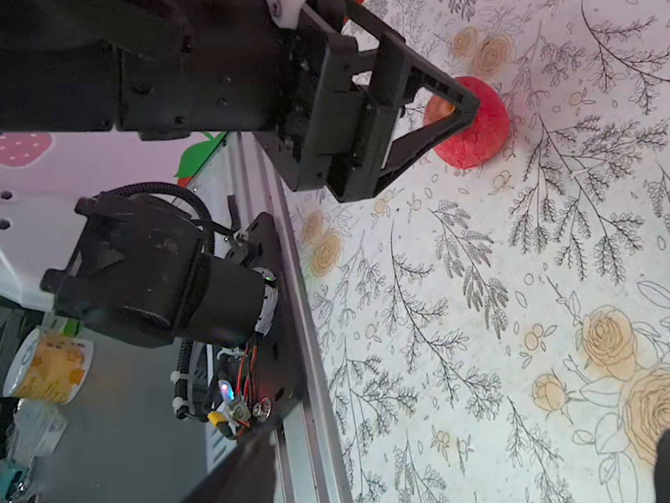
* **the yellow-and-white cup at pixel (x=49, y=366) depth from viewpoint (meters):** 0.725
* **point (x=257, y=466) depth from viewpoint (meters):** 0.099
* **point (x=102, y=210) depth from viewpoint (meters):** 0.368
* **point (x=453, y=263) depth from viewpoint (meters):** 0.314
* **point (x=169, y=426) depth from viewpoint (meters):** 0.533
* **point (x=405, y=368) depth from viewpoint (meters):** 0.320
